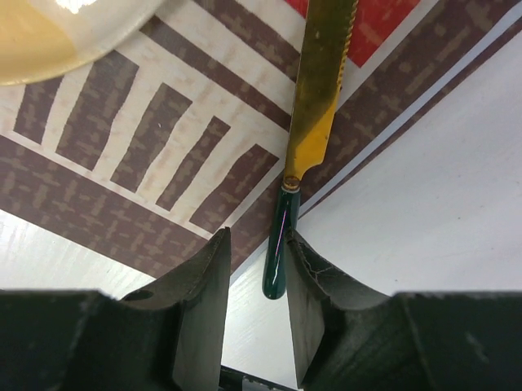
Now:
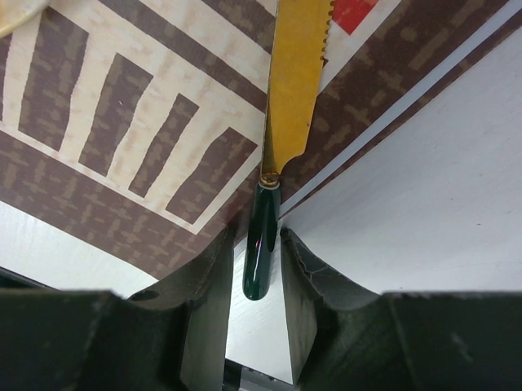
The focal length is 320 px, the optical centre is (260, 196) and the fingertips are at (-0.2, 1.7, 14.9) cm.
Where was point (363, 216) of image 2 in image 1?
[365, 216]
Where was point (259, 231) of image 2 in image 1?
[278, 233]
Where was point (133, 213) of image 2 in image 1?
[157, 226]
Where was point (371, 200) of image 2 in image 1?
[372, 202]
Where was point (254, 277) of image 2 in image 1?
[274, 277]
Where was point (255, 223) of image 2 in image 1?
[276, 225]
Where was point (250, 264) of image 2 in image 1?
[271, 264]
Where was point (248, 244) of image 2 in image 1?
[269, 246]
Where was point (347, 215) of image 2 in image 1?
[351, 216]
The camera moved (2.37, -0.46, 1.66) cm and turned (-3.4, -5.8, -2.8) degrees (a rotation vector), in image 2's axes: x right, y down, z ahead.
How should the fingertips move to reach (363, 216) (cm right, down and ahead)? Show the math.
Match in image 1: (365, 216)
Lens distortion: small
Without the rotation = (365, 216) rotated by (3.4, 5.8, 2.8) degrees = (401, 203)
Parallax in x = 401 - 363 = 38 px
Pixels from centre = 401 - 260 = 141 px
Depth = (focal length × move right - pixels from centre × move ahead) / parallax = (320 × 2.37 - 141 × 1.66) / 38 = (758.4 - 234.06) / 38 = 524.34 / 38 = 13.8 cm
Right of the camera = (x - centre x) × depth / focal length = (363 - 260) × 13.8 / 320 = 4.4 cm
Down from the camera = (y - centre y) × depth / focal length = (216 - 196) × 13.8 / 320 = 0.9 cm
From the fingertips = (right, down, depth) - fingertips = (4.4, 0.9, 13.8) - (-0.2, 1.7, 14.9) = (4.6, -0.8, -1.1) cm
Would the fingertips close on that exact spot? maybe
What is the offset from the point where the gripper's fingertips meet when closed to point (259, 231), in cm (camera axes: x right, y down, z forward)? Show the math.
Match in image 1: (278, 233)
Lens distortion: small
Without the rotation = (278, 233) rotated by (3.4, 5.8, 2.8) degrees = (309, 216)
Parallax in x = 309 - 259 = 50 px
Pixels from centre = 309 - 260 = 49 px
Depth = (focal length × move right - pixels from centre × move ahead) / parallax = (320 × 2.37 - 49 × 1.66) / 50 = (758.4 - 81.34) / 50 = 677.06 / 50 = 13.5 cm
Right of the camera = (x - centre x) × depth / focal length = (259 - 260) × 13.5 / 320 = 0.0 cm
Down from the camera = (y - centre y) × depth / focal length = (231 - 196) × 13.5 / 320 = 1.5 cm
From the fingertips = (right, down, depth) - fingertips = (0.0, 1.5, 13.5) - (-0.2, 1.7, 14.9) = (0.2, -0.2, -1.4) cm
Would the fingertips close on that exact spot? maybe
